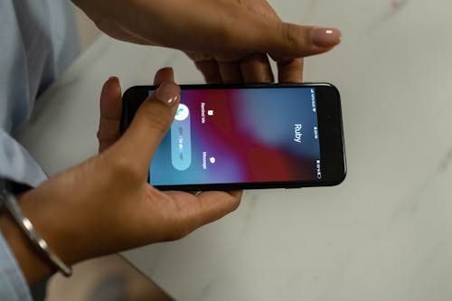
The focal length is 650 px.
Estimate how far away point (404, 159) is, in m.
0.43
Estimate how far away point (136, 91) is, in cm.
40.0
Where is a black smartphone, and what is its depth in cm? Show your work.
Pixel: (248, 137)
Edge pixels: (121, 130), (342, 136)
Apparent size = √((342 - 121)² + (136 - 130)²) = 221 px
Actual size ≈ 13.7 cm
Distance = focal length × actual size / apparent size = 650 × 13.7 / 221 = 40.3 cm
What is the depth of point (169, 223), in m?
0.34
